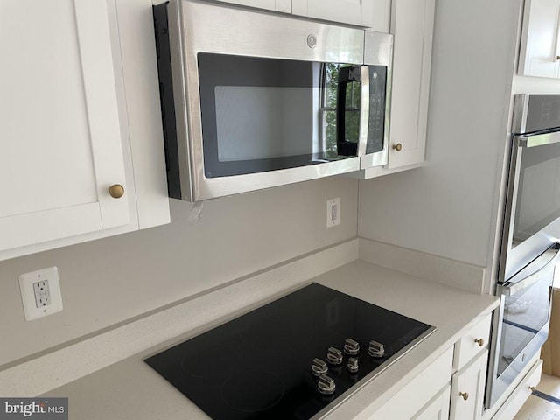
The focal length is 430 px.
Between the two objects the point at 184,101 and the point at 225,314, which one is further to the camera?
the point at 225,314

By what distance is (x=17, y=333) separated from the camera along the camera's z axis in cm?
104

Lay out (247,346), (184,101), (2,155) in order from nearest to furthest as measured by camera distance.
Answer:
1. (2,155)
2. (184,101)
3. (247,346)

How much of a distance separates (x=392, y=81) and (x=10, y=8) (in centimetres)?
104

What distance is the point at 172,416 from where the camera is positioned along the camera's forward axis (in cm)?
102

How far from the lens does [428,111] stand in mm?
1596

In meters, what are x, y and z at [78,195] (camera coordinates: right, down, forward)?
(-0.36, -0.03, 0.77)

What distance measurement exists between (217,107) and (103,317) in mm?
682

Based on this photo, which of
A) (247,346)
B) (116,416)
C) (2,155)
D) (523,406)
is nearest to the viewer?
(2,155)

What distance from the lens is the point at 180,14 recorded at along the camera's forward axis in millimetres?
807

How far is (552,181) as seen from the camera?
1.77 meters

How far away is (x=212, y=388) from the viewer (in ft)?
3.64

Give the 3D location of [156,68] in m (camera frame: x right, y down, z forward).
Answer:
(-0.25, -0.28, 0.87)

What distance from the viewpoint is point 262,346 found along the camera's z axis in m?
1.30

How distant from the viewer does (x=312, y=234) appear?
1.76 m

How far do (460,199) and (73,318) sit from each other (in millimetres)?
1321

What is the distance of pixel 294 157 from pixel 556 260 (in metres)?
1.56

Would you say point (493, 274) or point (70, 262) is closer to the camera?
point (70, 262)

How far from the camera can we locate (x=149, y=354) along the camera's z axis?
1249mm

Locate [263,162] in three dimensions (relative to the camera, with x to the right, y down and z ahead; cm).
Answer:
(-4, -11, 100)

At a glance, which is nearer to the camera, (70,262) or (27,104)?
(27,104)

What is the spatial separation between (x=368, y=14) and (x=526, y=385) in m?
1.86

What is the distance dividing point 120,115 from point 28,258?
460 millimetres
